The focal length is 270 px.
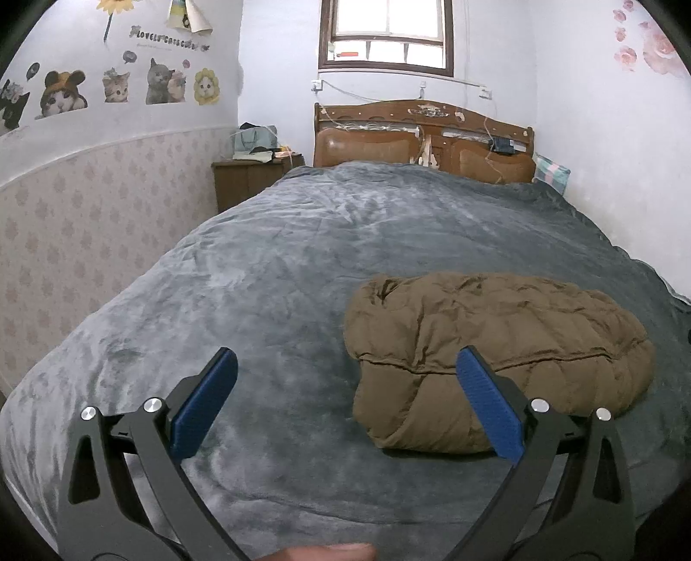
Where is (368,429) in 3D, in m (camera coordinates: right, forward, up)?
(0.023, 0.231, -0.152)

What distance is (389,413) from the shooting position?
226 millimetres

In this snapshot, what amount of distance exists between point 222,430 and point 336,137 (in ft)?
6.858

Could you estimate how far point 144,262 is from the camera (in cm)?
125.7

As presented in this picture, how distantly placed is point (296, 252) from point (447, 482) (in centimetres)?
55.6

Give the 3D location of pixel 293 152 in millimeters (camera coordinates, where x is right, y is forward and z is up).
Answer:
(-412, 1948, 991)

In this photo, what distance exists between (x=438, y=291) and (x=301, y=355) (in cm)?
20.6

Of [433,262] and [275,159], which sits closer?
[433,262]

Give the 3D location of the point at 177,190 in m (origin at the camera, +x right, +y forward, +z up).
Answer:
(-1.136, 1.469, 0.582)

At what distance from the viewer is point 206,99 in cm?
149.7

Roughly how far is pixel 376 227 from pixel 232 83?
2102mm

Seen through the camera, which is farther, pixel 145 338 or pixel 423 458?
pixel 145 338

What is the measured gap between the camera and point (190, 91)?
1294mm

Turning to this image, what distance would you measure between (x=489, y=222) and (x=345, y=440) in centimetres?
101.5

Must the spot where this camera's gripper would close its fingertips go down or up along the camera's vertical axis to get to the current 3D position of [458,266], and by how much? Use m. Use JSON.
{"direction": "up", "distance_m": 0.059}

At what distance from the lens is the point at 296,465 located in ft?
0.696

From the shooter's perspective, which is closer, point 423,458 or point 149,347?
point 423,458

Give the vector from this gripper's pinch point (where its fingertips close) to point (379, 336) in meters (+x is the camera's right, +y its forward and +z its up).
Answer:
(0.038, 0.152, -0.031)

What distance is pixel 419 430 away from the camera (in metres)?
0.213

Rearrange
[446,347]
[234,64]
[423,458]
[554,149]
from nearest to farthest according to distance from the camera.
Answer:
[423,458]
[446,347]
[554,149]
[234,64]

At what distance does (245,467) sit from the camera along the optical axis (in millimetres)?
201

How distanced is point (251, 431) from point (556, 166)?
217.0 cm

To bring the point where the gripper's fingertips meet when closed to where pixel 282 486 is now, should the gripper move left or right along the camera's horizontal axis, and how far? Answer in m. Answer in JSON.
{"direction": "left", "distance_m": 0.060}

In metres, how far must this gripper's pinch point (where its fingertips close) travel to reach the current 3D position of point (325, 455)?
0.178

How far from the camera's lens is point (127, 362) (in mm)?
281

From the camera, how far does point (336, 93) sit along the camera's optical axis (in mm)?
1811

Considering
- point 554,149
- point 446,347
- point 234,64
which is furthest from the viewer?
point 234,64
